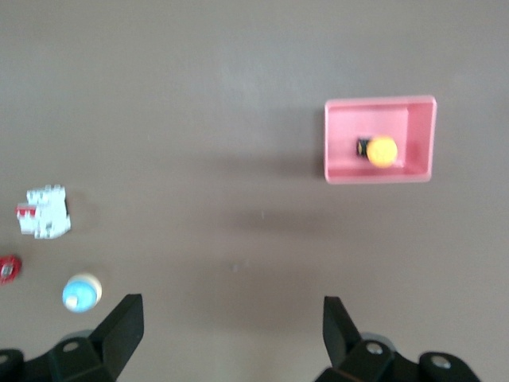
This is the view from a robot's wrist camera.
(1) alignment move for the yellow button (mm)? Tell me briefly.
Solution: Jog 178 mm to the right and 88 mm up.
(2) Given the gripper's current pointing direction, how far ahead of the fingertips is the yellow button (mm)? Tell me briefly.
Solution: Close to 246 mm.
